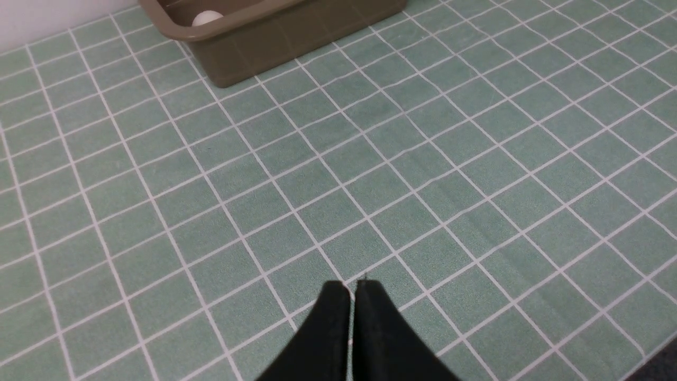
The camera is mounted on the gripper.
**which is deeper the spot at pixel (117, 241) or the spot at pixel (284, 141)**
spot at pixel (284, 141)

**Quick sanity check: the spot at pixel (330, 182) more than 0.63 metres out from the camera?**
no

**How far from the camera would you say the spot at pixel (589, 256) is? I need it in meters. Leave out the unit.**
0.355

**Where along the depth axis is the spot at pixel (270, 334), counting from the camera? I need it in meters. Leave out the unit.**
0.323

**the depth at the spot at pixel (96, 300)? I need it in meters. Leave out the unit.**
0.338

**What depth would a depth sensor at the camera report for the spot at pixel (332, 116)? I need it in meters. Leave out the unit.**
0.443

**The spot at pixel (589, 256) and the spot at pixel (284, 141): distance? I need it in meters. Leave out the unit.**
0.260

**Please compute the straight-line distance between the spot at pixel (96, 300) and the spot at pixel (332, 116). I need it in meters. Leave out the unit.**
0.244

